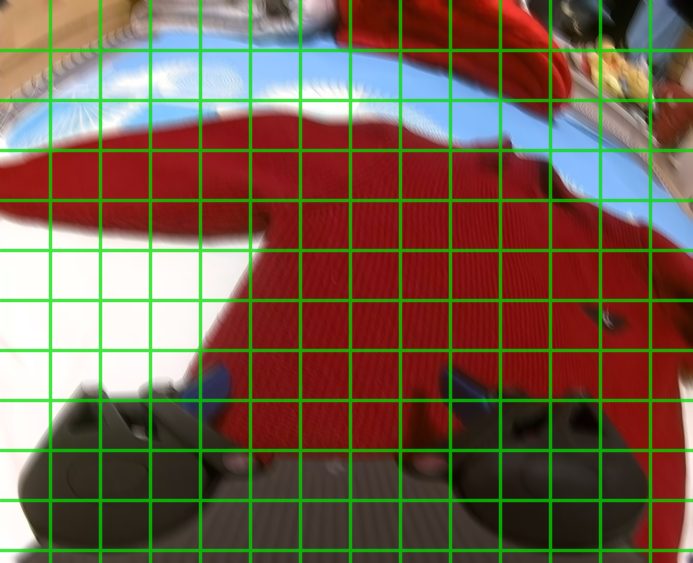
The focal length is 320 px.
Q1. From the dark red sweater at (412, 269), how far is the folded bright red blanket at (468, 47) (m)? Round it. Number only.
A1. 0.63

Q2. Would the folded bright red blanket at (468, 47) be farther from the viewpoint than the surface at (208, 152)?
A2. Yep

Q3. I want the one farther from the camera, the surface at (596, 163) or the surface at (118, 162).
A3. surface at (596, 163)

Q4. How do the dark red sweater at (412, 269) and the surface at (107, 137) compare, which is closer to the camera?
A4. dark red sweater at (412, 269)

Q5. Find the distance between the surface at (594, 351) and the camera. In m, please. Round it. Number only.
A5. 0.21

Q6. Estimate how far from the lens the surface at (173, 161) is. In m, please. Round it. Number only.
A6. 0.25

